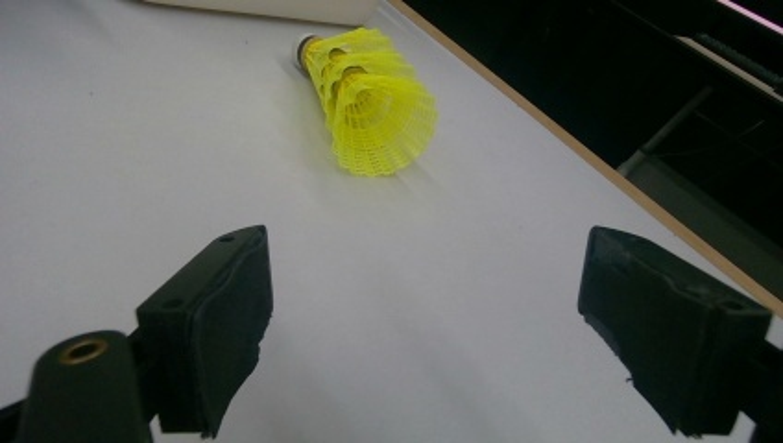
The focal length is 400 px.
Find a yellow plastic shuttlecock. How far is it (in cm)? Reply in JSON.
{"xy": [375, 100], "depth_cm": 25.6}
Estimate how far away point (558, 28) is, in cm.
136.8
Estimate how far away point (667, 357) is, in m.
0.072
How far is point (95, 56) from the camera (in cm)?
22.6
